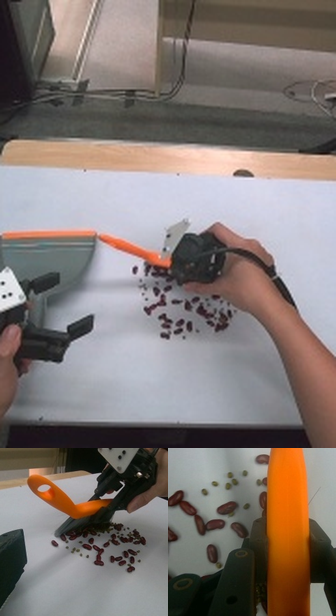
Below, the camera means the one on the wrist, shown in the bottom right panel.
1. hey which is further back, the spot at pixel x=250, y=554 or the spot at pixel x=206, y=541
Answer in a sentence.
Ranking the spot at pixel x=250, y=554 and the spot at pixel x=206, y=541 by depth, the farther comes out as the spot at pixel x=206, y=541.
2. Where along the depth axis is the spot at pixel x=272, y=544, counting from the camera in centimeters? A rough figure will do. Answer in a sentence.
Relative to the camera, the spot at pixel x=272, y=544 sits at a depth of 6 cm.
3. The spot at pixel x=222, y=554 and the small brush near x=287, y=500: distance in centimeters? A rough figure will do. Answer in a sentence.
Measured point to point, the spot at pixel x=222, y=554 and the small brush near x=287, y=500 are 8 cm apart.
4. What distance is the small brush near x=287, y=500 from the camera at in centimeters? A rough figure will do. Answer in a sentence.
Looking through the camera, the small brush near x=287, y=500 is about 6 cm away.
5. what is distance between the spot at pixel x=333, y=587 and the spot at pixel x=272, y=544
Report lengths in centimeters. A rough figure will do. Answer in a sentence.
The segment joining the spot at pixel x=333, y=587 and the spot at pixel x=272, y=544 has a length of 3 cm.
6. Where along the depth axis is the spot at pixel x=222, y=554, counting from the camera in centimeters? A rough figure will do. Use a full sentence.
The camera's distance to the spot at pixel x=222, y=554 comes out to 13 cm.
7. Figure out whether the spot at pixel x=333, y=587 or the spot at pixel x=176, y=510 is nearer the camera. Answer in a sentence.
Between the spot at pixel x=176, y=510 and the spot at pixel x=333, y=587, the lens is nearest to the spot at pixel x=333, y=587.
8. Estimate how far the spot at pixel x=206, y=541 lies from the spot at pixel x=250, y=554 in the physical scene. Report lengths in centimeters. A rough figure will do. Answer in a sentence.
The real-world distance between the spot at pixel x=250, y=554 and the spot at pixel x=206, y=541 is approximately 7 cm.
